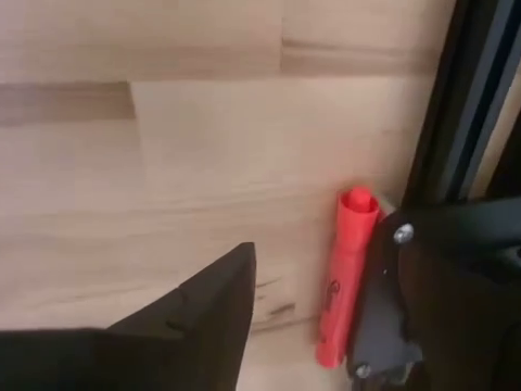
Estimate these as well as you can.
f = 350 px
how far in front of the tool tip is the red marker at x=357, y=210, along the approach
Close to 0.051 m.

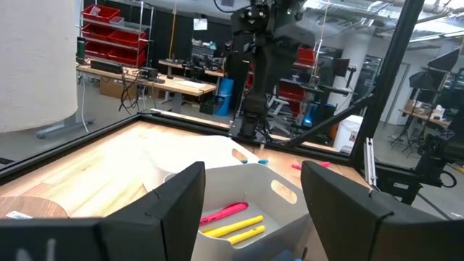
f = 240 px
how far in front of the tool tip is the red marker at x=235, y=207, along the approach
Close to 0.240 m.

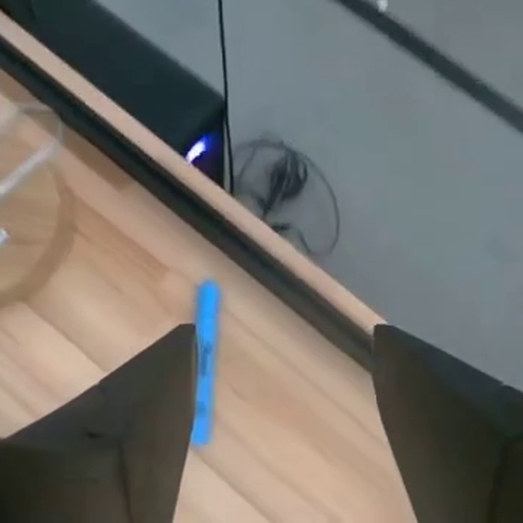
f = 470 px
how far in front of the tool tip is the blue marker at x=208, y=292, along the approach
Close to 0.242 m.

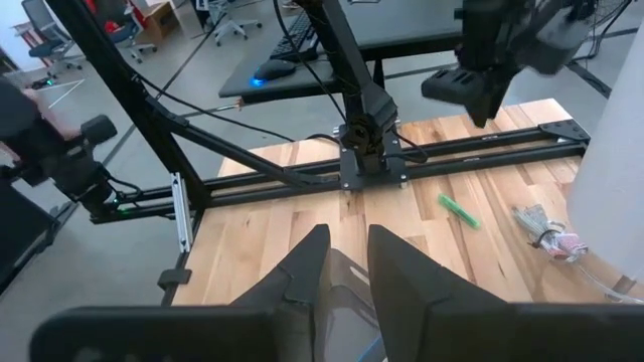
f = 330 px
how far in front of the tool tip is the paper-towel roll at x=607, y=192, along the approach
Close to 0.138 m.

